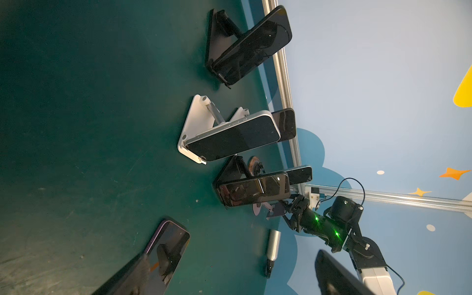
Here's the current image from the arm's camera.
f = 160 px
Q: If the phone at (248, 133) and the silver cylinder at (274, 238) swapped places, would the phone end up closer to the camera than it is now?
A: no
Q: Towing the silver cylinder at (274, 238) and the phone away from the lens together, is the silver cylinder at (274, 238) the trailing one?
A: no
